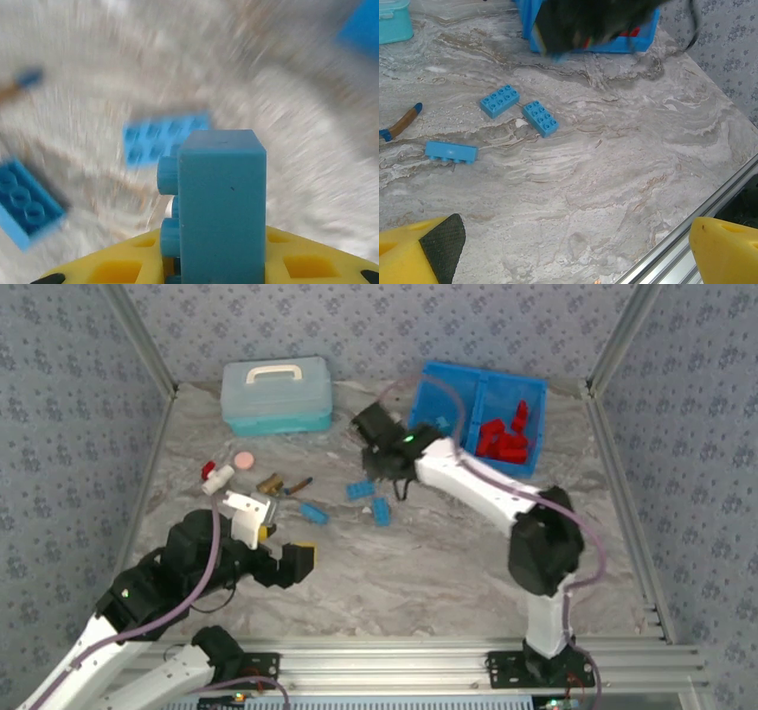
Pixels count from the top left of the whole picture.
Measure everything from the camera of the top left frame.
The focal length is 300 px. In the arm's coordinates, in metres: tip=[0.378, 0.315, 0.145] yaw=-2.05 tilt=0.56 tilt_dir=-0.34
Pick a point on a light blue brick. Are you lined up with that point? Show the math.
Light blue brick: pixel (220, 205)
Spot straight below the gripper: (212, 240)
Offset right in the image ≈ 0.004 m
Offset up in the image ≈ 0.016 m
Image right, in the arm's axes = (cos(yaw), sin(yaw)) = (cos(-2.05), sin(-2.05)) = (-0.461, -0.887)
Image up, in the arm's axes = (-sin(yaw), cos(yaw)) = (0.887, -0.461)
Move = offset right × image right + offset up × image up = 0.004 × (-0.461, -0.887) + 0.016 × (0.887, -0.461) = (0.012, -0.011) m
Goal = tip + move = (0.378, 0.315) + (0.012, -0.011) = (0.390, 0.304) m
Distance to move = √(0.012² + (-0.011)²) = 0.016 m
Lined up (within 0.02 m)? 0.016 < 0.02, so yes
